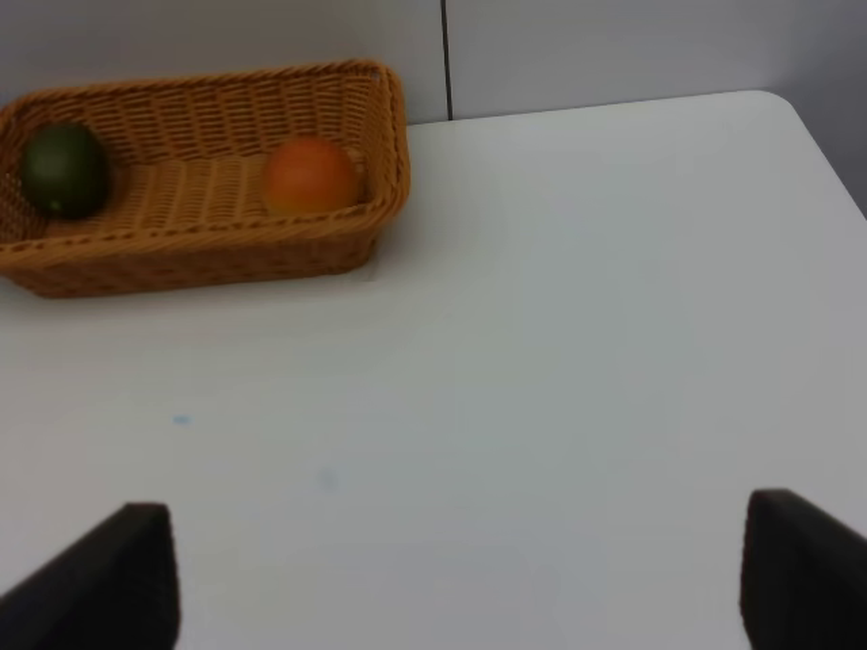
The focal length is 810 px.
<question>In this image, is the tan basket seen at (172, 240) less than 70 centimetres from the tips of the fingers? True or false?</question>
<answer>true</answer>
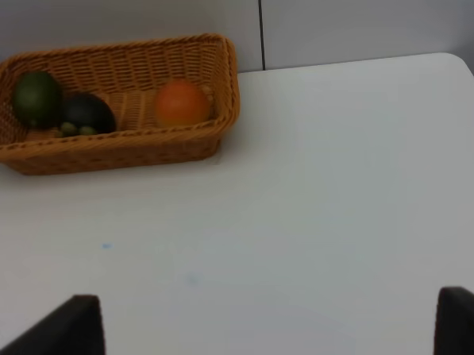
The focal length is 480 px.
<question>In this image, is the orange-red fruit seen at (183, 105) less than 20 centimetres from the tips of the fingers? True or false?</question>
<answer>false</answer>
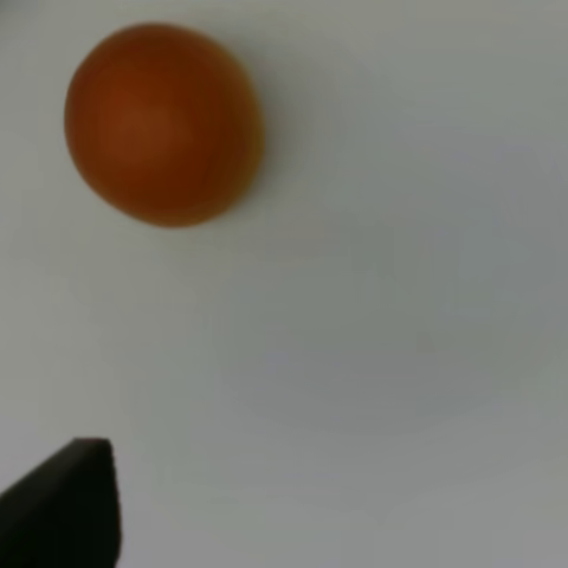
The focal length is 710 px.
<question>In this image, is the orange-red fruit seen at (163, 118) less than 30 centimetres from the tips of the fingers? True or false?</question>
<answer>true</answer>
